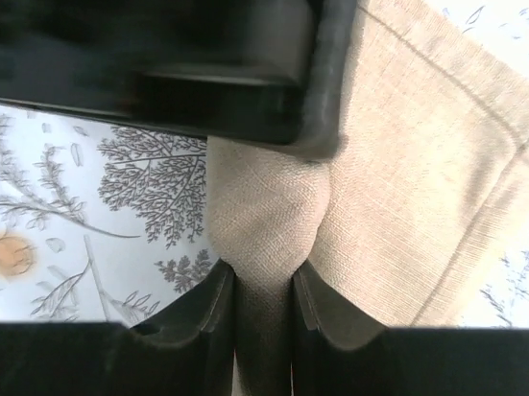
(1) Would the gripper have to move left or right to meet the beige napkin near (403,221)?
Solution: Right.
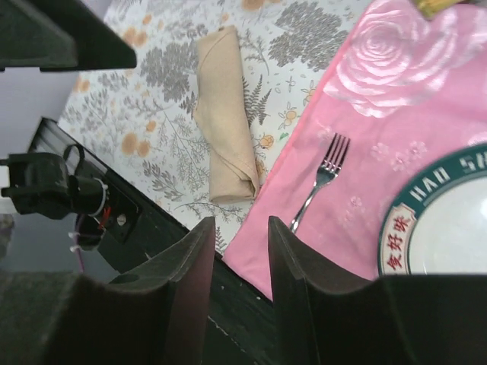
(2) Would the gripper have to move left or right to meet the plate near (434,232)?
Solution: Right.
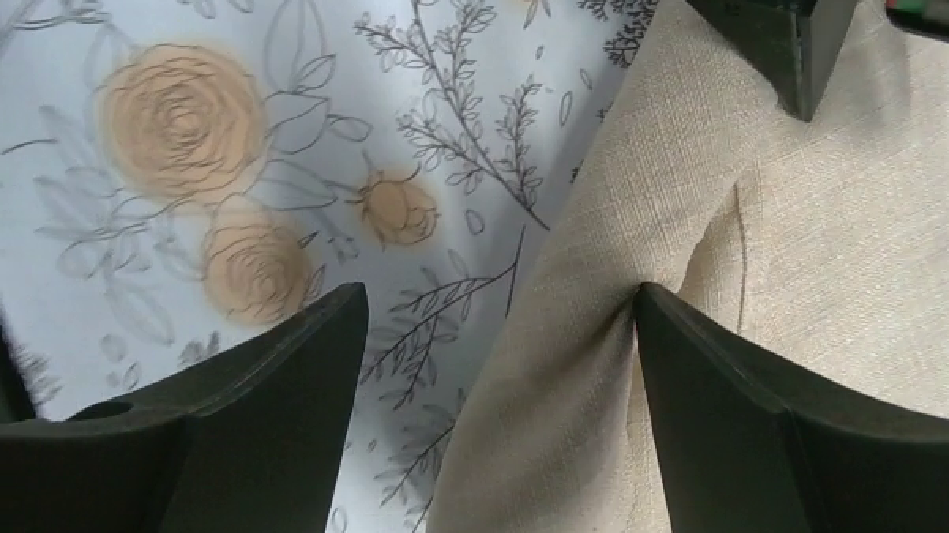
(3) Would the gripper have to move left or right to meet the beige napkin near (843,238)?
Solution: Right.
